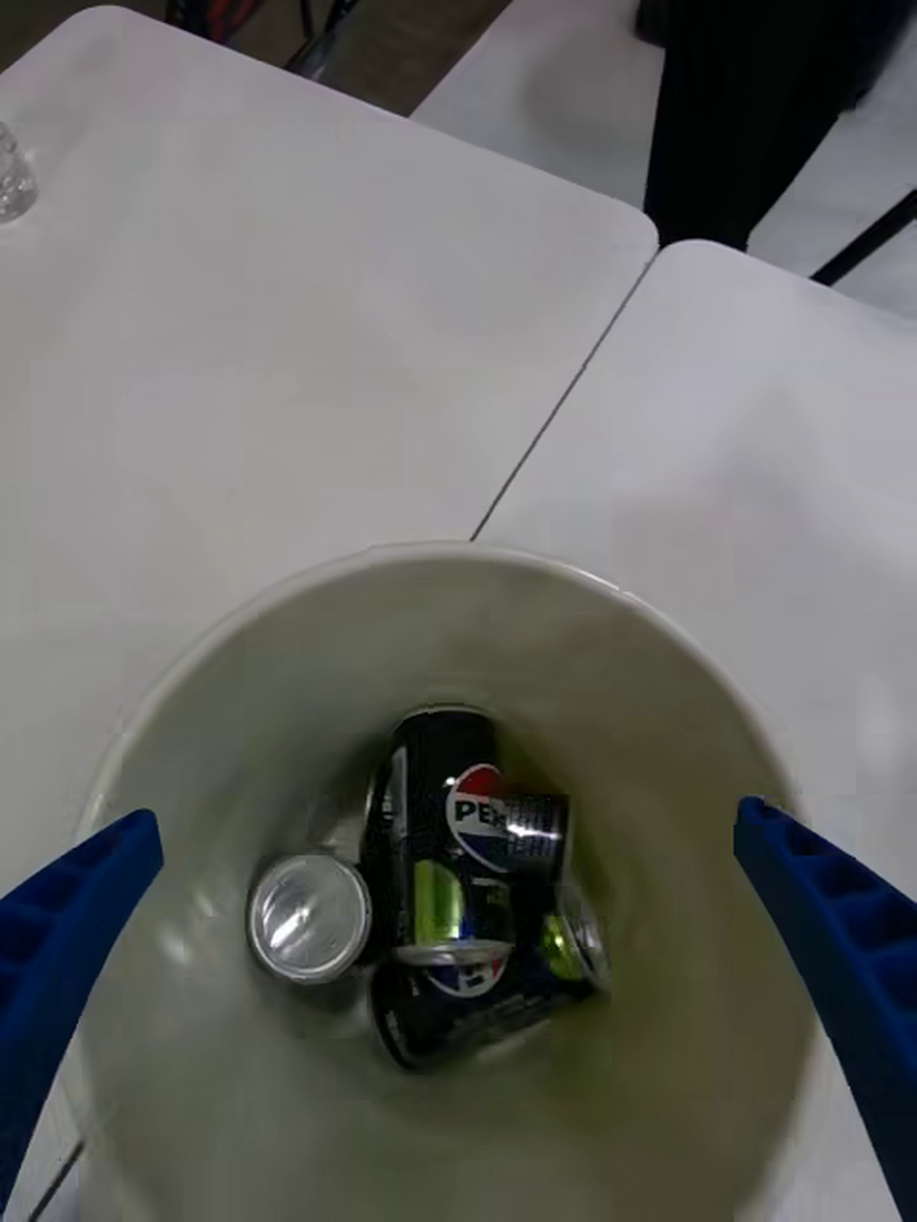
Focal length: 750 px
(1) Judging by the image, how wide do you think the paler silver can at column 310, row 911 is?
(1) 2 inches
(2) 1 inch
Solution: 1
